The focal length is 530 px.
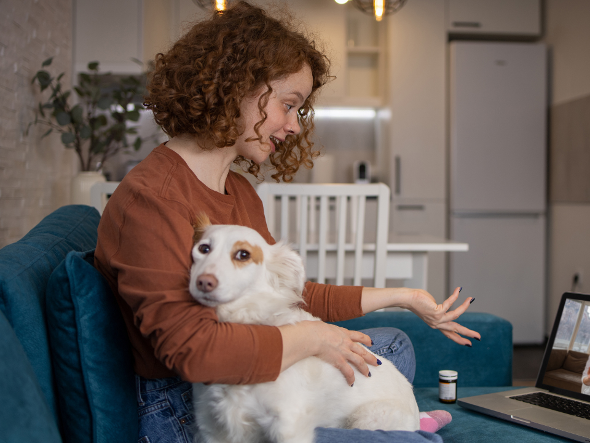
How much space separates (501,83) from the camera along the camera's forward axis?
3.84m

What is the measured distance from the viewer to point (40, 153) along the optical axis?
2.69 metres

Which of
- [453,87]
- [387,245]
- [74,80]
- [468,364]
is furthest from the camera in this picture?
[453,87]

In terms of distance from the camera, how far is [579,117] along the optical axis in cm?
348

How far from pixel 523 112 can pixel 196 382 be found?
369 cm

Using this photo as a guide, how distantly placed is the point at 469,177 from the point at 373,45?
4.68 feet

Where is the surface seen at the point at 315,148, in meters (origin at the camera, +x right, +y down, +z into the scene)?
(0.16, -0.55, 4.01)

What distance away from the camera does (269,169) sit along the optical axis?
154cm

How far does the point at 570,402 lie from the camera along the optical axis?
4.39 feet

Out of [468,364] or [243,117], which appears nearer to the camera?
[243,117]

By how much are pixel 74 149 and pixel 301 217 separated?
5.43 ft

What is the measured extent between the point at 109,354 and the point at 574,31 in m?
3.78

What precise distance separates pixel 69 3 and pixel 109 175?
1.31 meters

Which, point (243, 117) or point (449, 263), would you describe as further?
point (449, 263)

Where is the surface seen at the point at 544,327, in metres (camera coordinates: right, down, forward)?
(1.90, 0.80, 3.89)

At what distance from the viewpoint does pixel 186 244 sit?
0.87 meters

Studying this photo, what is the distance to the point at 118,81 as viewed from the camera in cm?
362

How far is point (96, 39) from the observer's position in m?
3.44

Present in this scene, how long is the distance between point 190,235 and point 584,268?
3334mm

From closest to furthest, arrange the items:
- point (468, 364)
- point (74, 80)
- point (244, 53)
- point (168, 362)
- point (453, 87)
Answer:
1. point (168, 362)
2. point (244, 53)
3. point (468, 364)
4. point (74, 80)
5. point (453, 87)

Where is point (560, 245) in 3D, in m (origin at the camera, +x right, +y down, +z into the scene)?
(1.94, 0.17, 3.75)

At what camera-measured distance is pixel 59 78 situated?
248cm

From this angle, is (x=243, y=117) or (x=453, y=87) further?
(x=453, y=87)
